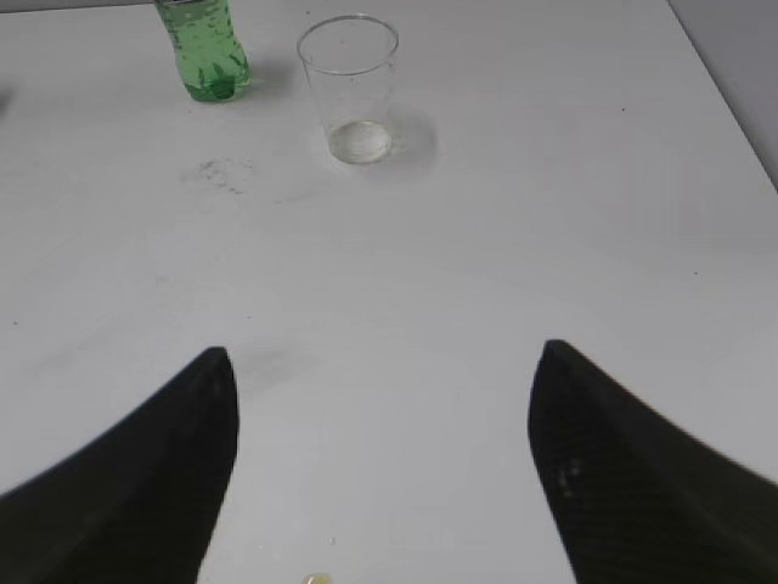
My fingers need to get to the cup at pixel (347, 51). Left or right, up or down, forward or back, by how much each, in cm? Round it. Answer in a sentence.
My fingers reach the cup at pixel (347, 51) once I move 2 cm left, 4 cm up and 39 cm forward.
